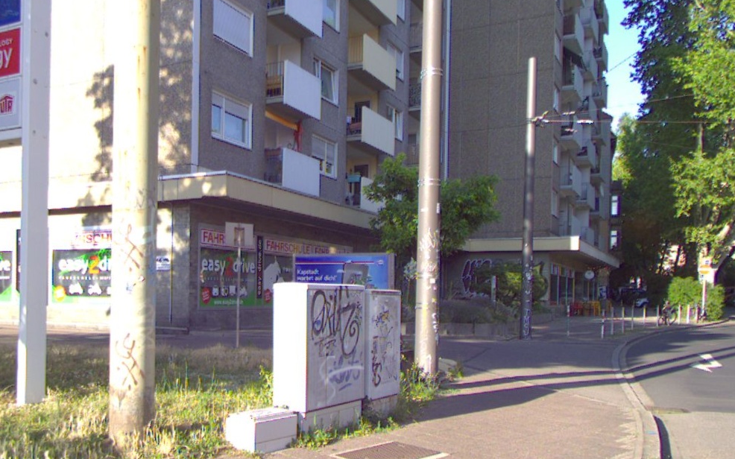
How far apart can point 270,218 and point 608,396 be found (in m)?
14.7

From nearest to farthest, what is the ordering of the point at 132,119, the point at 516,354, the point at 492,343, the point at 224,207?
the point at 132,119 < the point at 516,354 < the point at 492,343 < the point at 224,207

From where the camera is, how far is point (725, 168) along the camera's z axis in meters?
50.8

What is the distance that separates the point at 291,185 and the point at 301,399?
1610cm

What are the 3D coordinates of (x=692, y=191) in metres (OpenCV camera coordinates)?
(21.13, -2.19, 54.38)

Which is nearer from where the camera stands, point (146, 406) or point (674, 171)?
point (146, 406)

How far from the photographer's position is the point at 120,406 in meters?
5.60

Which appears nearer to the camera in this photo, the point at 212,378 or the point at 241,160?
the point at 212,378

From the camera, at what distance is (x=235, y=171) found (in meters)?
19.5

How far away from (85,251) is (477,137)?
1043 inches

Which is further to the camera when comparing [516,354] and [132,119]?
[516,354]

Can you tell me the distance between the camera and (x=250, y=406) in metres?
7.51

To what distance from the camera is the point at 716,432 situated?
29.4 ft

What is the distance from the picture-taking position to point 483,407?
9.05 meters

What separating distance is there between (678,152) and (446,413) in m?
55.0

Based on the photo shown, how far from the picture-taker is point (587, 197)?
5160 cm

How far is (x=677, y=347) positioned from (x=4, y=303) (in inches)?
794

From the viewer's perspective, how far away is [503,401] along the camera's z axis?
966cm

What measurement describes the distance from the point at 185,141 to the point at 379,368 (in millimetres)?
13907

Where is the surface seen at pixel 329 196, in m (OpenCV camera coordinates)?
(-1.34, -1.06, 24.91)

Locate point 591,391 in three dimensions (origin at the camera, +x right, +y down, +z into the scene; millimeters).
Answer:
(3247, 2330, 11585)

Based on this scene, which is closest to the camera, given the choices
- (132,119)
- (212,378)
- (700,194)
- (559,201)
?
(132,119)

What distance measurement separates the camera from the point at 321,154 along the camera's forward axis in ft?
93.0
